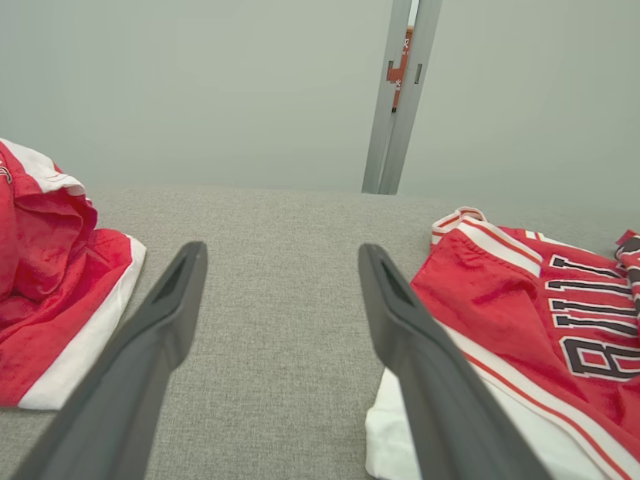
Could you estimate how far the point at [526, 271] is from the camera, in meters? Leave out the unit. 0.273
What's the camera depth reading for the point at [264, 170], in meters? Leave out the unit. 0.776
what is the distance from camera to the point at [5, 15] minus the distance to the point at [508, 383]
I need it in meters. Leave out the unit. 0.326
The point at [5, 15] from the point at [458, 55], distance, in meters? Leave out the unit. 0.816
